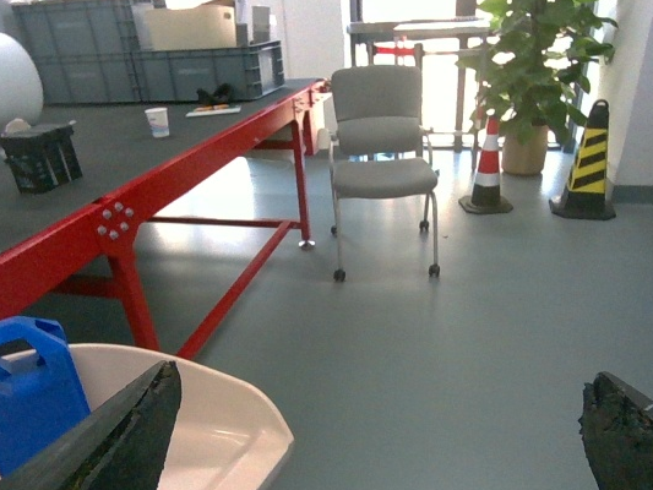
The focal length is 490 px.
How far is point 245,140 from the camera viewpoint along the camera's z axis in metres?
1.834

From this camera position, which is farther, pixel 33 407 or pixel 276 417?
pixel 276 417

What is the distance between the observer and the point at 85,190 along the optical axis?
1.189 m

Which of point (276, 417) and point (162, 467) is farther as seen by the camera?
point (276, 417)

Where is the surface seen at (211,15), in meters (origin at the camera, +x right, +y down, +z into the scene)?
(-0.514, -1.025, 2.244)

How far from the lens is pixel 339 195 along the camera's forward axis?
2.272 m

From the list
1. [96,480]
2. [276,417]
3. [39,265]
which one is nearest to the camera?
[96,480]

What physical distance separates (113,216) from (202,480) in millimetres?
993

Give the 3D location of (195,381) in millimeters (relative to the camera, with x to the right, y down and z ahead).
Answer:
(-76, 80, 281)

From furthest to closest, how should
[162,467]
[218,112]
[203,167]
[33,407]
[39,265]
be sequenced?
1. [218,112]
2. [203,167]
3. [39,265]
4. [33,407]
5. [162,467]

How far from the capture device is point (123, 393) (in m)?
0.084

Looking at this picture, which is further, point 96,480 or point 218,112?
point 218,112

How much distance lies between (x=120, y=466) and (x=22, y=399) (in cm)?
18.8

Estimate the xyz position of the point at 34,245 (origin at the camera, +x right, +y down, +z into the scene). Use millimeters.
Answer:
(-545, 2, 920)

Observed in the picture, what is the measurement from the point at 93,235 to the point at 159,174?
296 mm

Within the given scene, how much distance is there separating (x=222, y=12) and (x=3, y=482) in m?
2.457

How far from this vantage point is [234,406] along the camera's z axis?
276 millimetres

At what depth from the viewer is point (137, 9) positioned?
233.6 centimetres

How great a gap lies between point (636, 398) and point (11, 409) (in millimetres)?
249

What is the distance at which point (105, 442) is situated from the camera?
7.4cm

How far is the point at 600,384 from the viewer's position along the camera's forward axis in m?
0.093

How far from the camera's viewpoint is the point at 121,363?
0.291m

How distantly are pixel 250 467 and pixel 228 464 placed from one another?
0.015m
